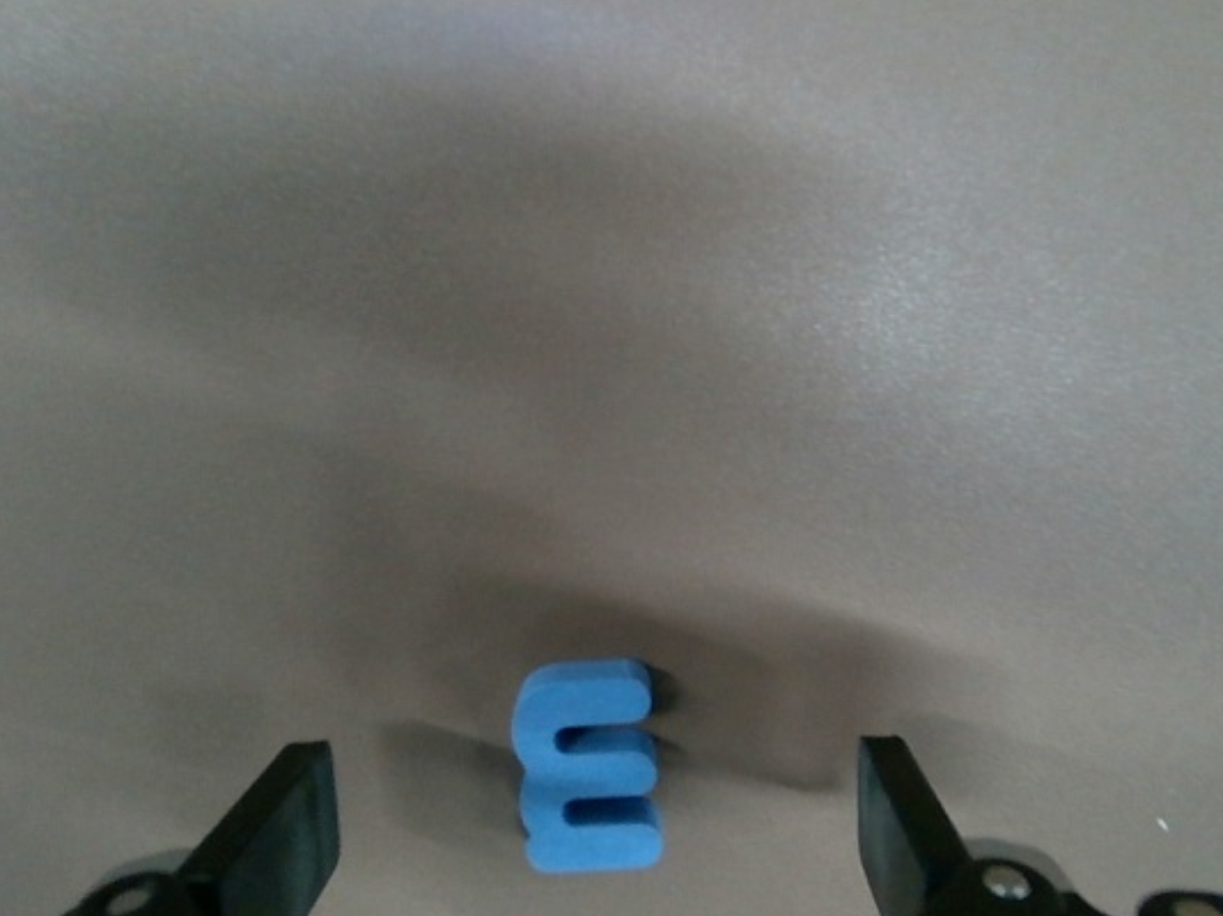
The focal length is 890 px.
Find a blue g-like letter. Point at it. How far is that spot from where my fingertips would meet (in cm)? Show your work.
Where the fingertips would meet: pixel (598, 751), depth ~ 16.4 cm
Blue g-like letter: pixel (588, 813), depth ~ 15.6 cm
Forward = object depth - fingertip depth = 15.6 - 16.4 = -0.8 cm
Right of the fingertips ~ -0.1 cm
Down from the fingertips ~ 0.8 cm
Total distance = sqrt(forward**2 + right**2 + down**2) = sqrt((-0.8)**2 + (-0.1)**2 + 0.8**2) = 1.1 cm
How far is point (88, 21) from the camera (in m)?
0.131
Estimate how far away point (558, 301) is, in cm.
14.1
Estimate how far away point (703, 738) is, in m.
0.158
